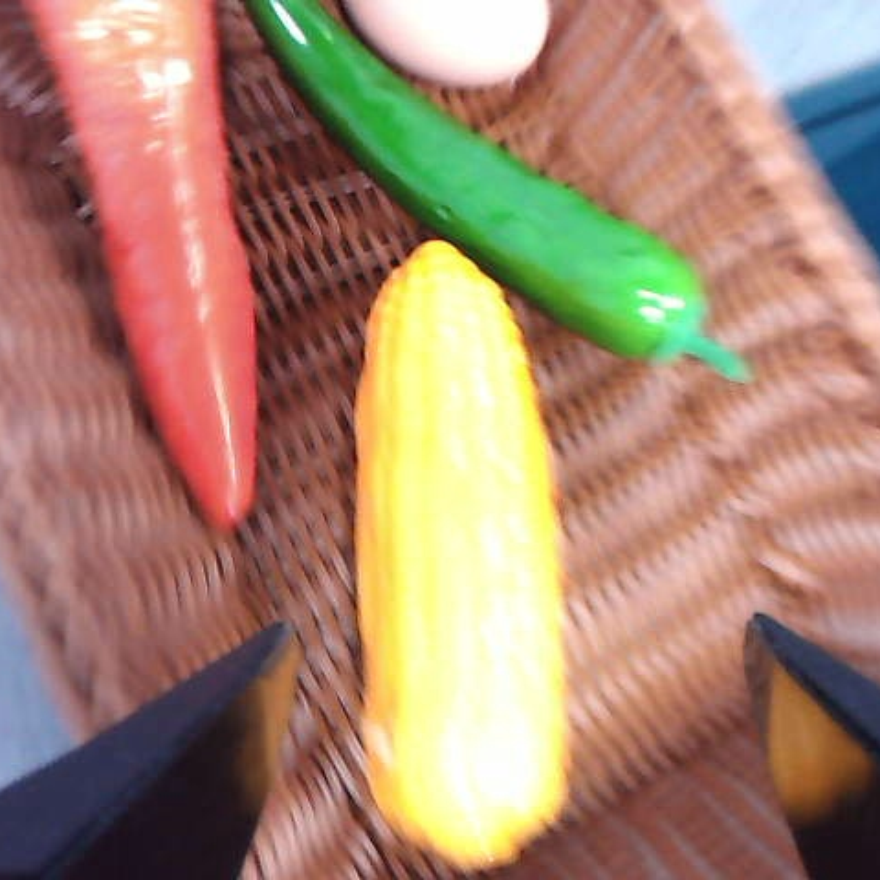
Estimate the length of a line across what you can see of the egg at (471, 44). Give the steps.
Physical size: about 4.9 cm
Edge pixels: (371, 44), (543, 44)
Size in the image = 543 - 371 = 172 px
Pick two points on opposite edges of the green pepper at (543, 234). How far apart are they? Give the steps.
Physical size: about 16.0 cm
Edge pixels: (268, 43), (747, 376)
Size in the image = sqrt((747 - 268)^2 + (376 - 43)^2) = 583 px
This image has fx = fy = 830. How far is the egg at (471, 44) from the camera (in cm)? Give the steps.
Depth = focal length * physical size / size in the image = 830 * 4.9 / 172 = 23.6 cm
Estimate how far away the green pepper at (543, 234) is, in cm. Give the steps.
Depth = focal length * physical size / size in the image = 830 * 16.0 / 583 = 22.8 cm
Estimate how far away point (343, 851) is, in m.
0.210
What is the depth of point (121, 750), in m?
0.086
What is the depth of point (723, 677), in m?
0.231
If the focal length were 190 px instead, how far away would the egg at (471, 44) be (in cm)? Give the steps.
Depth = focal length * physical size / size in the image = 190 * 4.9 / 172 = 5.4 cm
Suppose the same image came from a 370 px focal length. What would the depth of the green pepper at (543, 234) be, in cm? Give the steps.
Depth = focal length * physical size / size in the image = 370 * 16.0 / 583 = 10.2 cm
